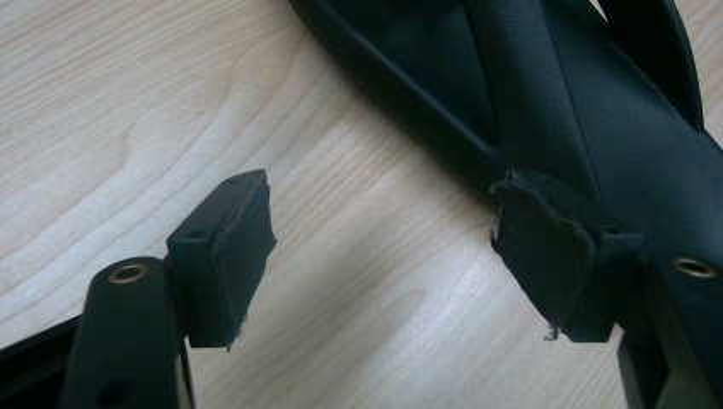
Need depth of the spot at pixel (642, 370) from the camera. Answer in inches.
Around 2.6 inches.
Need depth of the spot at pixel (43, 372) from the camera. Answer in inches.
Around 2.4 inches.
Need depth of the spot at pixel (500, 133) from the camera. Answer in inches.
Around 5.4 inches.
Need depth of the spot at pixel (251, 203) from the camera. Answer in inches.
Around 3.6 inches.
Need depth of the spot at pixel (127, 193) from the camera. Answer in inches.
Around 5.8 inches.
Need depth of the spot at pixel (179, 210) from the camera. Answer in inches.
Around 5.9 inches.
